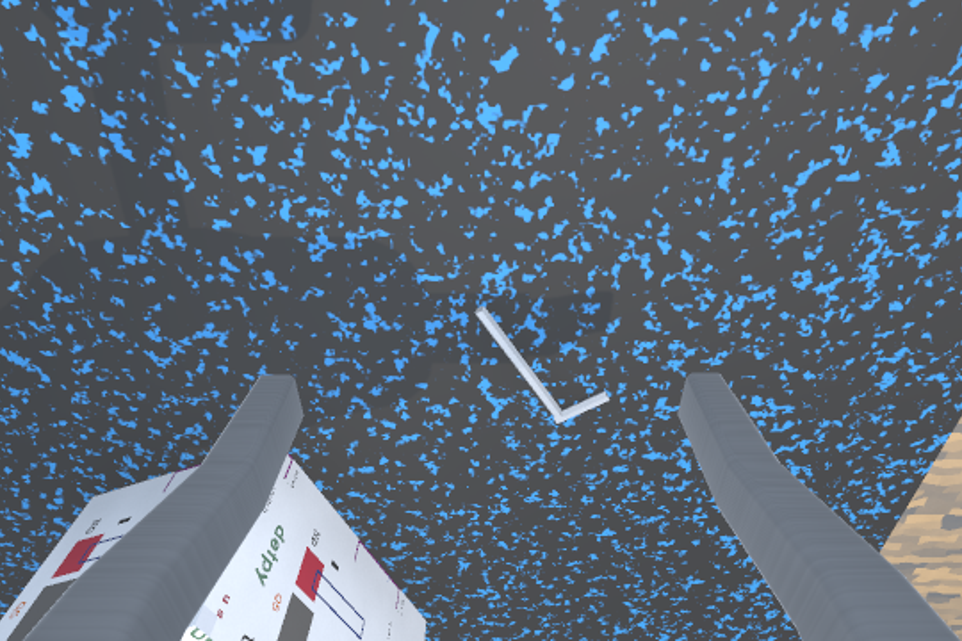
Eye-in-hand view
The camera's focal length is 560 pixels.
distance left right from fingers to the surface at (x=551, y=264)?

Right 18mm

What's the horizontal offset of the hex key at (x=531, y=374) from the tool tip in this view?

Right 13mm

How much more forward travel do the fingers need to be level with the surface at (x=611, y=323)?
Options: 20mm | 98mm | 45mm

45mm

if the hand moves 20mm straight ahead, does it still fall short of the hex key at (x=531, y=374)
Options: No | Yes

Yes

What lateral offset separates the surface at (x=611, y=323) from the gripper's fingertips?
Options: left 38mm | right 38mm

right 38mm

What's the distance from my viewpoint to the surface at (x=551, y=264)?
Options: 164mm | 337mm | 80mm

164mm

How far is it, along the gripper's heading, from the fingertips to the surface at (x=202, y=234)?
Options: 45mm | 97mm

45mm

